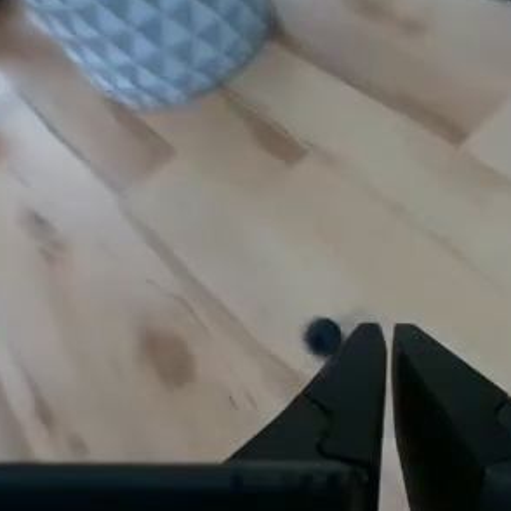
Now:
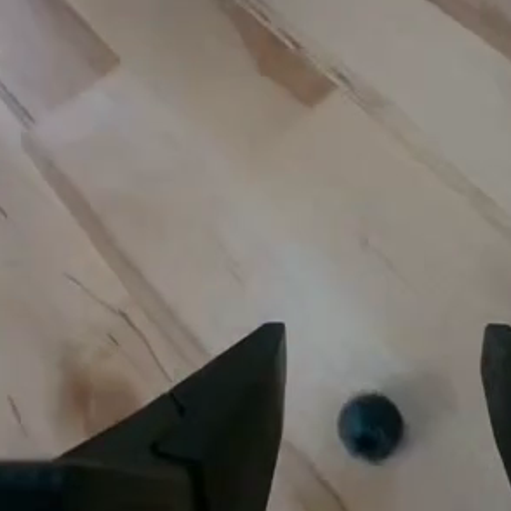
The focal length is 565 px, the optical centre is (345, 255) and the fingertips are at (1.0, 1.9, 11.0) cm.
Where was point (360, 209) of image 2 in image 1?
[321, 221]
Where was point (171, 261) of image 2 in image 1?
[209, 265]
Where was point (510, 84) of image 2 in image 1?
[416, 138]
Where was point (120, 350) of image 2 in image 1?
[177, 319]
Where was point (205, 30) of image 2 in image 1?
[228, 128]
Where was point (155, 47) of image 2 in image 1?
[198, 141]
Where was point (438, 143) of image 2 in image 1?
[371, 178]
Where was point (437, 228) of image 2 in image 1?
[368, 227]
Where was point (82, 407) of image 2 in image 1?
[153, 354]
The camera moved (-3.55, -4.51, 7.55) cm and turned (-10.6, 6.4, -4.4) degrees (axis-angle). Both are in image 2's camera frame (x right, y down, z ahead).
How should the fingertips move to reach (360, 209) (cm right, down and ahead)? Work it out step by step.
In image 1: (321, 221)
Lens distortion: small
Without the rotation = (321, 221) rotated by (10.6, -6.4, 4.4) degrees = (262, 108)
Shift in y = 108 - 209 = -101 px
Pixels from centre = 108 - 255 = -147 px
Depth = (focal length × move down - pixels from centre × move ahead) / shift = (565 × (-4.51) - (-147) × 7.55) / (-101) = (-2548.15 - (-1109.85)) / (-101) = -1438.3 / (-101) = 14.2 cm
Right of the camera = (x - centre x) × depth / focal length = (360 - 345) × 14.2 / 565 = 0.4 cm
Down from the camera = (y - centre y) × depth / focal length = (209 - 255) × 14.2 / 565 = -1.2 cm
Offset = (right, down, depth) - fingertips = (0.4, -1.2, 14.2) - (1.0, 1.9, 11.0) = (-0.6, -3.1, 3.2) cm
Between the fingers? no
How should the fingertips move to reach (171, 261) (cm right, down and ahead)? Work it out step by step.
In image 1: (209, 265)
Lens distortion: small
Without the rotation = (209, 265) rotated by (10.6, -6.4, 4.4) degrees = (141, 144)
Shift in y = 144 - 261 = -117 px
Pixels from centre = 144 - 255 = -111 px
Depth = (focal length × move down - pixels from centre × move ahead) / shift = (565 × (-4.51) - (-111) × 7.55) / (-117) = (-2548.15 - (-838.05)) / (-117) = -1710.1 / (-117) = 14.6 cm
Right of the camera = (x - centre x) × depth / focal length = (171 - 345) × 14.6 / 565 = -4.5 cm
Down from the camera = (y - centre y) × depth / focal length = (261 - 255) × 14.6 / 565 = 0.2 cm
Offset = (right, down, depth) - fingertips = (-4.5, 0.2, 14.6) - (1.0, 1.9, 11.0) = (-5.5, -1.7, 3.6) cm
Between the fingers? no
